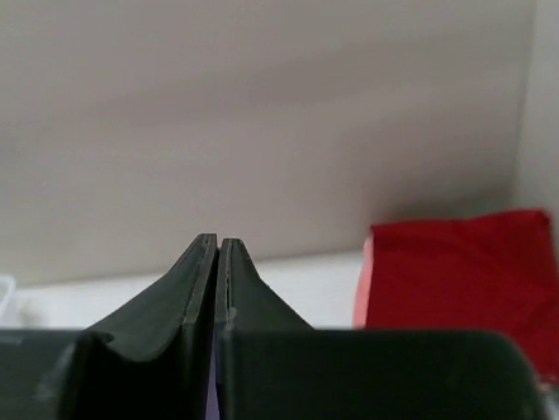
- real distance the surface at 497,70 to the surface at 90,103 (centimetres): 53.0
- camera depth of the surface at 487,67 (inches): 24.9
